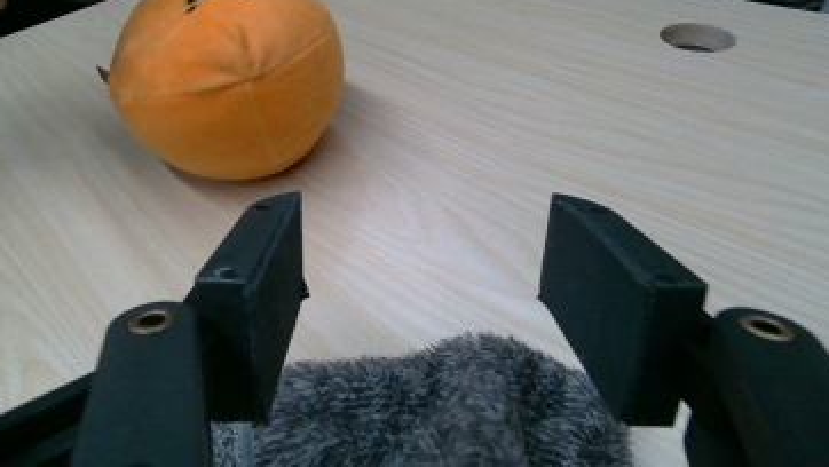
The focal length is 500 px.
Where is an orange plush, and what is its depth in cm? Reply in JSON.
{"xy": [227, 67], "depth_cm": 22.5}
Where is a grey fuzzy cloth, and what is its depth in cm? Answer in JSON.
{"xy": [470, 404], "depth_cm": 13.8}
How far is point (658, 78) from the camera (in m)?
0.331
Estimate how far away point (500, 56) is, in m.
0.377
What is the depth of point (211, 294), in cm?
7.0
